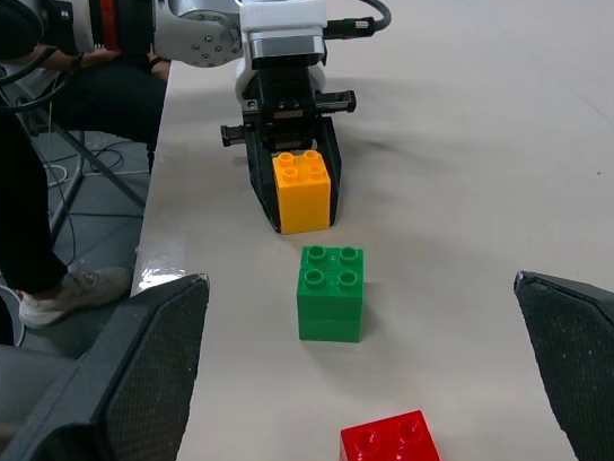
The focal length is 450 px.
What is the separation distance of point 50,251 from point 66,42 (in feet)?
2.90

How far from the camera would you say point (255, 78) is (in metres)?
0.29

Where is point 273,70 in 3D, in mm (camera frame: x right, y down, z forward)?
(-20, -100, 284)

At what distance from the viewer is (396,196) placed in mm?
302

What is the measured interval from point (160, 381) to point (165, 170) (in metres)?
0.28

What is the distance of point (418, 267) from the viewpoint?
0.837 ft

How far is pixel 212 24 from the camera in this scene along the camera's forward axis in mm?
298

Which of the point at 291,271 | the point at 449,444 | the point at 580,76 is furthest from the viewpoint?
the point at 580,76

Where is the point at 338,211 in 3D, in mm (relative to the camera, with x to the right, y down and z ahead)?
(21, -12, 292)

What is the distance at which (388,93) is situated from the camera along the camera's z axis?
1.343 ft

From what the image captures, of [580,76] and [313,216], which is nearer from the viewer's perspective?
[313,216]

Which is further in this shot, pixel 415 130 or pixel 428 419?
pixel 415 130

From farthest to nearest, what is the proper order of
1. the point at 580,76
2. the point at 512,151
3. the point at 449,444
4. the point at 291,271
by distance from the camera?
1. the point at 580,76
2. the point at 512,151
3. the point at 291,271
4. the point at 449,444

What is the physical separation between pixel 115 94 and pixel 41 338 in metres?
0.63

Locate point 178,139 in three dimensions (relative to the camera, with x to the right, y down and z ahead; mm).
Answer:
(-101, -72, 360)

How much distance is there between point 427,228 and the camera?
27.8 centimetres

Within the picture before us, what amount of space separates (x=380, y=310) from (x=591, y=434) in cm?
16.4

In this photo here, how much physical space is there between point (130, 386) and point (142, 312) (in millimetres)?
13

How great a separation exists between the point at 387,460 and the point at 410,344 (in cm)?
8.3

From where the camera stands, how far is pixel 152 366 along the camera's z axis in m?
0.07

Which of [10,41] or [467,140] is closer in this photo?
[10,41]

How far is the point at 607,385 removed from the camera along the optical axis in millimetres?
68

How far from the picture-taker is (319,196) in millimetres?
257
